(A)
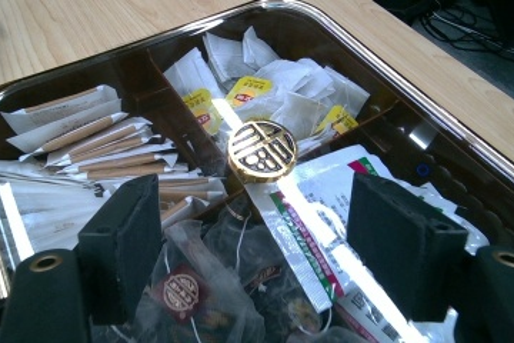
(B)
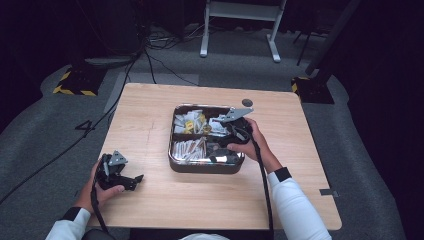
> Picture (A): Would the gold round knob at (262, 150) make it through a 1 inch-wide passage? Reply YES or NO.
NO
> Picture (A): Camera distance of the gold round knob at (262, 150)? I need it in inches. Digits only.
6.4
